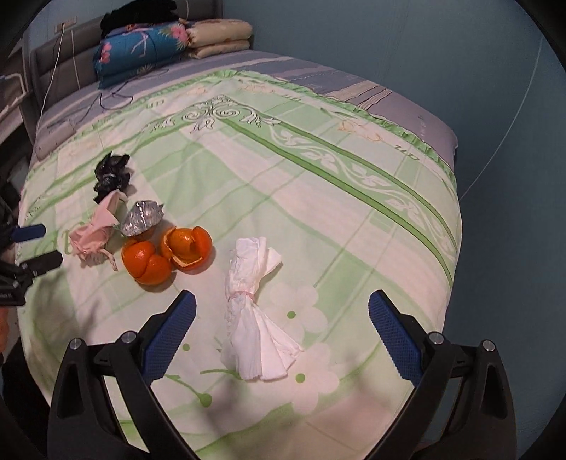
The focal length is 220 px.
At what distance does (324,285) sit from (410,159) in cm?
36.8

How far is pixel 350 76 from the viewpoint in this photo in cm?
108.6

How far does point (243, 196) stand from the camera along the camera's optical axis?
0.31 metres

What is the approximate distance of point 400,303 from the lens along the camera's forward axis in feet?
0.70

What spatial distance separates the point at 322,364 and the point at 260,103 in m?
0.58

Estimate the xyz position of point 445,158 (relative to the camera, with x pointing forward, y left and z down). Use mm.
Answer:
(579, -574, -251)

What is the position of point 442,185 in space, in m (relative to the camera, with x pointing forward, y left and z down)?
(0.377, -0.350, -0.097)

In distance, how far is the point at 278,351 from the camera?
0.590 ft

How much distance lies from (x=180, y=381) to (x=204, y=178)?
284 millimetres

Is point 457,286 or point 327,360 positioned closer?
point 327,360

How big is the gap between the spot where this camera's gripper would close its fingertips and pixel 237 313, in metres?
0.07

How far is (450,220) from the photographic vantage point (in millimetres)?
327

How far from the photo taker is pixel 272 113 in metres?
0.47

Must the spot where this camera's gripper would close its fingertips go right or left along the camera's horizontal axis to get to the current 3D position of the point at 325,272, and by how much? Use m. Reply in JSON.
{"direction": "right", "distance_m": 0.048}

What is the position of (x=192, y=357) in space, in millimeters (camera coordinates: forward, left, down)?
(170, 87, 123)

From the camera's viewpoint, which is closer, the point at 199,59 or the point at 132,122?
the point at 132,122

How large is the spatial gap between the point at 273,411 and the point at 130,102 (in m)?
1.03

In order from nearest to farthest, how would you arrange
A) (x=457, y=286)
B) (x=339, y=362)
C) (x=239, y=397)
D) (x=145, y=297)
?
(x=239, y=397), (x=339, y=362), (x=145, y=297), (x=457, y=286)

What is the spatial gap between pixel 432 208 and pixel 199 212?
0.38 metres

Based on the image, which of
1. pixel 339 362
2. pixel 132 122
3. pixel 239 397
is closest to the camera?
pixel 239 397

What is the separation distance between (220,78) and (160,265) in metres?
0.75

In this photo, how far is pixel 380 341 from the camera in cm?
18.9

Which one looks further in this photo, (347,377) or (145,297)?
(145,297)

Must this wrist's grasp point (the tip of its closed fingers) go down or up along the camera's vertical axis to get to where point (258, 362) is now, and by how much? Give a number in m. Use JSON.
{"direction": "down", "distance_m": 0.079}

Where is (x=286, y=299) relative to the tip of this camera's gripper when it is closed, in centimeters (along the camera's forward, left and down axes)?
(9.1, -0.3, 3.6)

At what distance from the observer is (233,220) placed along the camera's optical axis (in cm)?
28.2

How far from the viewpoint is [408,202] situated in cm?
31.5
